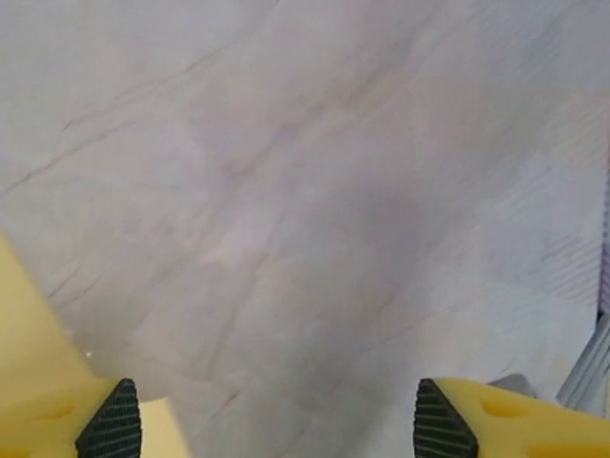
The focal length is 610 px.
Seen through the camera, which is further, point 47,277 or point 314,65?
point 314,65

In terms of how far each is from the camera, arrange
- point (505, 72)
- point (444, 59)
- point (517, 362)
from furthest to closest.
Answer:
point (517, 362)
point (505, 72)
point (444, 59)

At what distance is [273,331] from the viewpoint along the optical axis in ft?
0.770

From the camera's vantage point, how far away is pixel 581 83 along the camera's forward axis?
18.50 inches

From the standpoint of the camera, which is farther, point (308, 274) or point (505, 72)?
point (505, 72)

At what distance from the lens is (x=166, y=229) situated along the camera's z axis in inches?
7.19

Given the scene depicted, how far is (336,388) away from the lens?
281 mm

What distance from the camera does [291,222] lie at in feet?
0.751

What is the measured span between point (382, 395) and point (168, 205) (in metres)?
0.181

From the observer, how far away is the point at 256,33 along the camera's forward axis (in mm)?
194

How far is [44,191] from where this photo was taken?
149 mm

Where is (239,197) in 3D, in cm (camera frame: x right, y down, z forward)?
(-2.2, -1.1, 20.5)

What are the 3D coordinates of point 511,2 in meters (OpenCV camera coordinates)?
(0.117, -0.129, 0.342)

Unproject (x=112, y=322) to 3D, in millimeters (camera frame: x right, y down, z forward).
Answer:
(-55, 27, 175)

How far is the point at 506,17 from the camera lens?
13.47 inches

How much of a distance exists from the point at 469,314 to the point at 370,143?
171mm

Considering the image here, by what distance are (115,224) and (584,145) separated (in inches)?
17.66

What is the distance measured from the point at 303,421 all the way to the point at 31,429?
204 millimetres

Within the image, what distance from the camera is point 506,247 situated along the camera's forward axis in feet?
1.352

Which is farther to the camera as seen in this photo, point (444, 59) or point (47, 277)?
point (444, 59)

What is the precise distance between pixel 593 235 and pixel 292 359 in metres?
0.440

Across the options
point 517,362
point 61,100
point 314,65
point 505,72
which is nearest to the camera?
point 61,100

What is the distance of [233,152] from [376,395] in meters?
0.167
